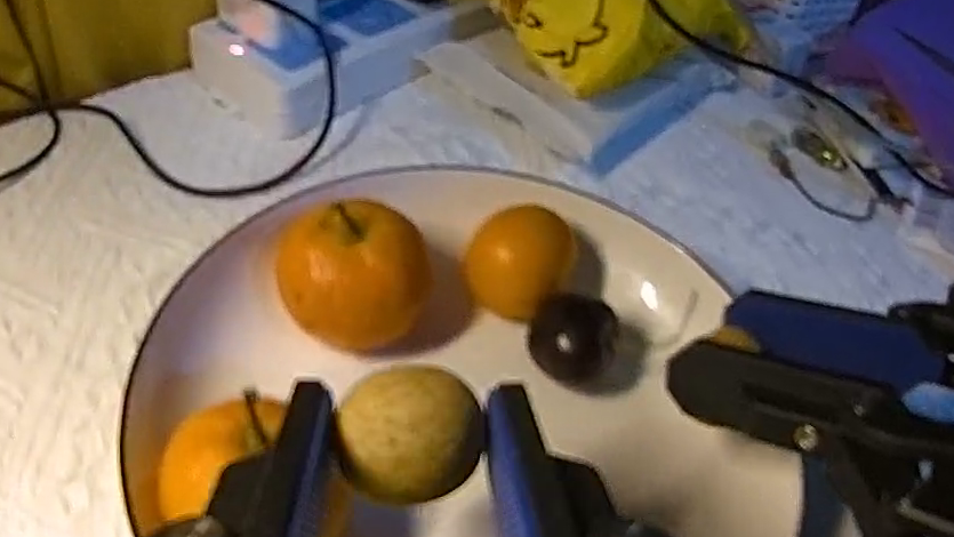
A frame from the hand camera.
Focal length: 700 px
Input: camera frame: the location of the white plate at x=650, y=238 relative to the dark plum at x=576, y=337, as left/right, up/down, forward/back distances? [cm] A rough figure will do. Use signs: + is left and up and forward. Format: JSON
Output: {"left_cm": -3, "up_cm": 3, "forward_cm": 3}
Input: Imagine someone sliding the dark plum over to the tan round fruit at x=410, y=434. Right or left, in the image? Format: JSON
Output: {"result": "left"}
Input: Is the tan round fruit at x=410, y=434 more than 6 cm wide from edge to edge? Format: JSON
Output: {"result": false}
